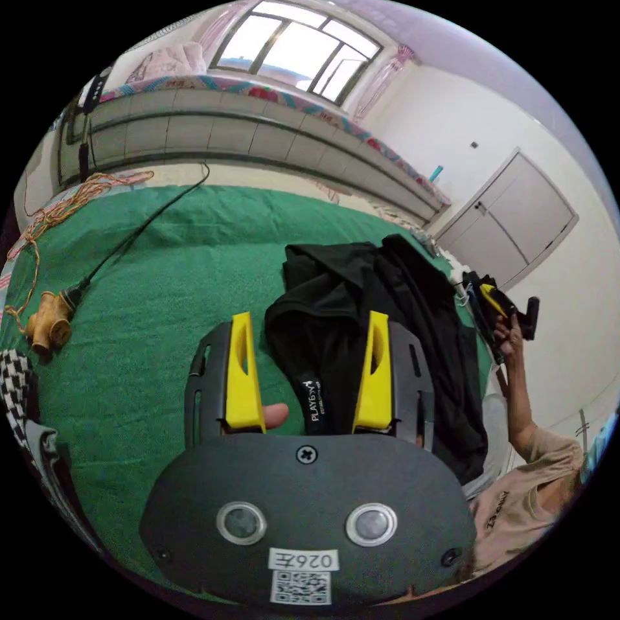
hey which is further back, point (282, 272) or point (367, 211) point (367, 211)
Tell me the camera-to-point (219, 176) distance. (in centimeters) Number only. 44.4
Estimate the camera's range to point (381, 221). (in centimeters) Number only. 70.7
